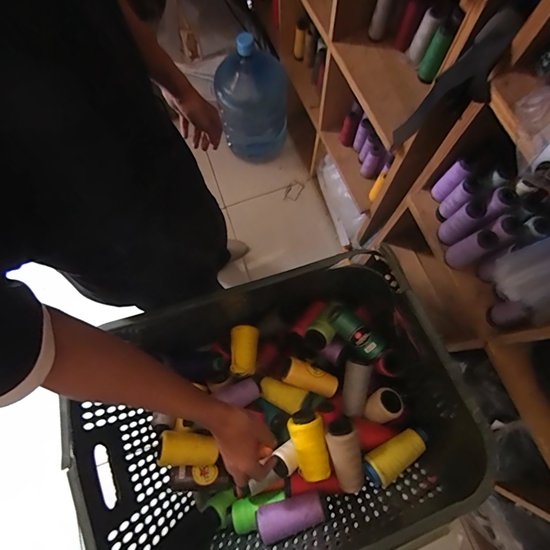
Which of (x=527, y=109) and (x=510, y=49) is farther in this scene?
(x=510, y=49)

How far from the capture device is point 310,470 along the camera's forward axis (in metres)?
0.554

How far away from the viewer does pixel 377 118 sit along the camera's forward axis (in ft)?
2.485

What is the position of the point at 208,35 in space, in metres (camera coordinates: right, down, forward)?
(-0.248, -0.895, 1.278)

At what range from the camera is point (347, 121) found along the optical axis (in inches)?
41.01

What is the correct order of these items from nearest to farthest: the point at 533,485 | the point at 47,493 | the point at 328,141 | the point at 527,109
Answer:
the point at 527,109 < the point at 533,485 < the point at 328,141 < the point at 47,493

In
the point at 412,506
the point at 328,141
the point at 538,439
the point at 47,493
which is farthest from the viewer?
the point at 47,493

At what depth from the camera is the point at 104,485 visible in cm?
50.3

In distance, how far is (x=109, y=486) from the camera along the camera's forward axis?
51.1 centimetres

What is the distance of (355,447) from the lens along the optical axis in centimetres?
55.2

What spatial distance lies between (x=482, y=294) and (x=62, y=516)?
1480 mm

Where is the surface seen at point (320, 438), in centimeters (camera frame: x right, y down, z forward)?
(7.4, 26.7, 55.8)

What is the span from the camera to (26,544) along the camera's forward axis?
3.689ft

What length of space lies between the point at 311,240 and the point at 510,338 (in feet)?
2.921

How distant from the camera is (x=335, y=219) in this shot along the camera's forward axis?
1.341 metres

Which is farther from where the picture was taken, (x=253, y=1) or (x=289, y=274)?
(x=253, y=1)

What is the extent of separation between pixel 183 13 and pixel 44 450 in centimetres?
162.2

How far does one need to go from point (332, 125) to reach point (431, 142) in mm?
542

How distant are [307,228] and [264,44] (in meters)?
0.721

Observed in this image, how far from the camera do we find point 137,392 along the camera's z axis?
16.10 inches

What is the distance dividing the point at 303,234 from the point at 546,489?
1026mm

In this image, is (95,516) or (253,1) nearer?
(95,516)

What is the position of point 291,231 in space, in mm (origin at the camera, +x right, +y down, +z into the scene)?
(68, -182, 1418)
